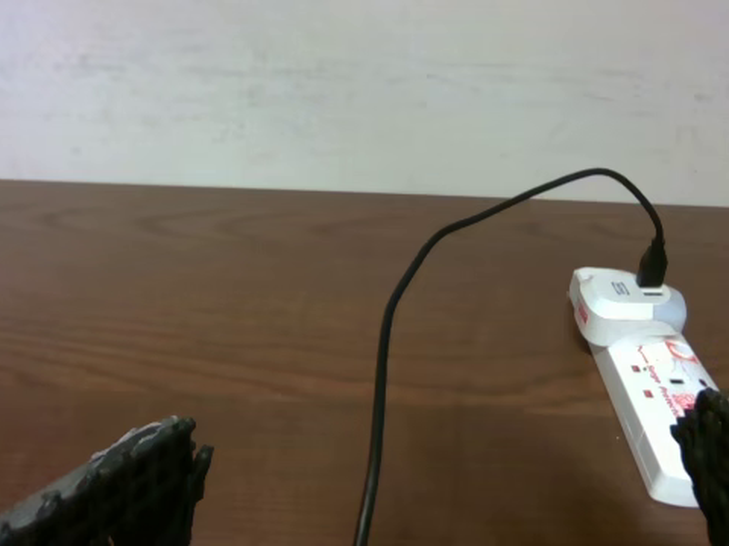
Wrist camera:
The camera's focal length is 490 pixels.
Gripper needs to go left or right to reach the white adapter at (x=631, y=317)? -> right
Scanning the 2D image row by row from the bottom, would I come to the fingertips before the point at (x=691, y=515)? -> No
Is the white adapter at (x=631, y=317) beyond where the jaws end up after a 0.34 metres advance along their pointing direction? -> No
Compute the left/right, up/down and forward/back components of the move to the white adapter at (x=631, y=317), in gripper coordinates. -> Right 0.137 metres, then down 0.092 metres, then forward 0.213 metres
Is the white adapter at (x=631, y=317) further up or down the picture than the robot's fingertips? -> Up
